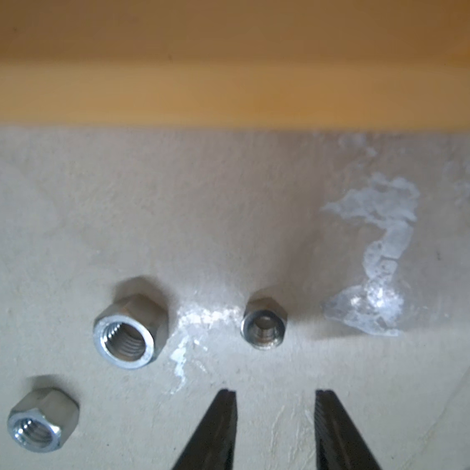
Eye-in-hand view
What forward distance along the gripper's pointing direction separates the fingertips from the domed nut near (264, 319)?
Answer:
The forward distance from the fingertips along the gripper's axis to the domed nut near (264, 319) is 2.7 cm.
